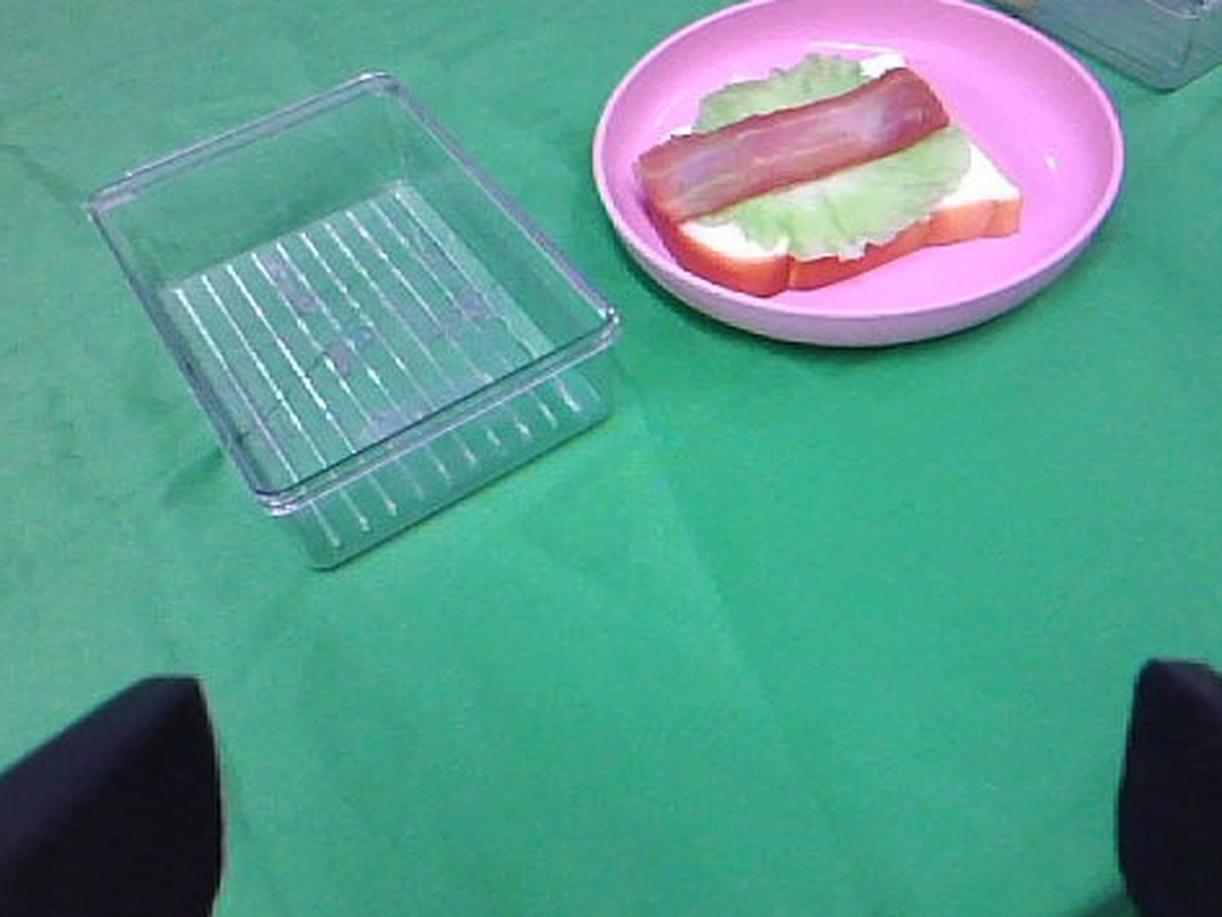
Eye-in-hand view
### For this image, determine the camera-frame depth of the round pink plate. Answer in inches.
21.9 inches.

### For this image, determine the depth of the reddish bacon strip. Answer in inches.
20.2 inches.

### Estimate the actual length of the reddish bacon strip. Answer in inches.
4.9 inches.

